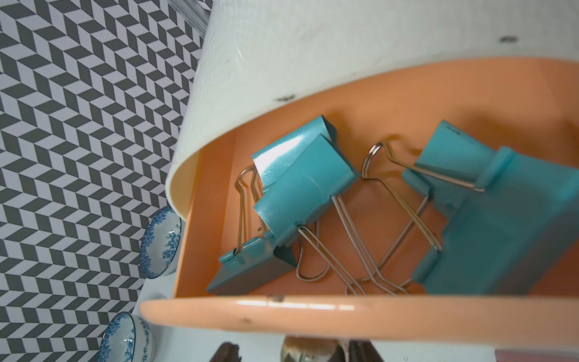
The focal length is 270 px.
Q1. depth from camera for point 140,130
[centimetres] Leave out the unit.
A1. 56.4

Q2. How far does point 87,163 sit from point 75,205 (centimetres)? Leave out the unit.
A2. 7.9

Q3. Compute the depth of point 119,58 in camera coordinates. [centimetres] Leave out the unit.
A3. 51.3

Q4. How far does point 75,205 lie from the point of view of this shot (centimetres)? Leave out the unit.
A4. 48.9

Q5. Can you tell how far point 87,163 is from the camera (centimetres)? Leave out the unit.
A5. 49.5

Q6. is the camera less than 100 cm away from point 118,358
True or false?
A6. true

